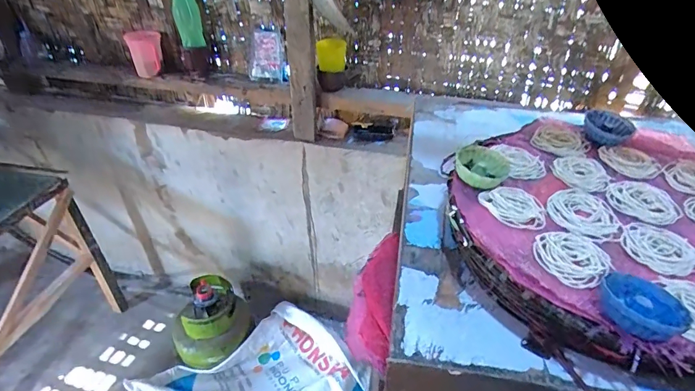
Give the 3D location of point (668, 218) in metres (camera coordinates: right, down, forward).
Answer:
(0.338, 0.024, 0.425)

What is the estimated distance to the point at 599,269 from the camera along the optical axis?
0.364 meters

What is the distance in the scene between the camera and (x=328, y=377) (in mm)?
1281

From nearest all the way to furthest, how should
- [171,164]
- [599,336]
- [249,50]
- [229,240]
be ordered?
[599,336]
[249,50]
[171,164]
[229,240]

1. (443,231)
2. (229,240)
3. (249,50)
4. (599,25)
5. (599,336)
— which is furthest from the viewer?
(229,240)

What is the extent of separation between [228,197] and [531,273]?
1100mm

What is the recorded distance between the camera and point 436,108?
78.8cm

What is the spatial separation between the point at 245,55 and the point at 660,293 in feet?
3.662

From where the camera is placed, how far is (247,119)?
1.268 m

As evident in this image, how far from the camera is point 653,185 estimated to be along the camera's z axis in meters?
0.464

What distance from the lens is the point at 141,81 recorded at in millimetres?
1168

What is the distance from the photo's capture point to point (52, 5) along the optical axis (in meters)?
1.167

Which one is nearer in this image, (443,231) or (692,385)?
(692,385)

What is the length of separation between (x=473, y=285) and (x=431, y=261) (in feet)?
0.179

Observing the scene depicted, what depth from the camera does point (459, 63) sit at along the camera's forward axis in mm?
1026

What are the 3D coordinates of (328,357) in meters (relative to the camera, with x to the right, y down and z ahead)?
(-0.065, 0.558, 1.387)

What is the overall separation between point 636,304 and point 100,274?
1.686 m

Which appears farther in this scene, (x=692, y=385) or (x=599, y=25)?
(x=599, y=25)

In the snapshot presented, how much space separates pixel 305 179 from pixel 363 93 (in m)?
0.293

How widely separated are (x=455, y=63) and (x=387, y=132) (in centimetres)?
25.1

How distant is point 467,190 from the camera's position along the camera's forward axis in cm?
44.4

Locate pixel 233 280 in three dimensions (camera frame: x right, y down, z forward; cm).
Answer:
(-44.6, 33.3, 156.8)

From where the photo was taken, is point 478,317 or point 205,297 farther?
point 205,297
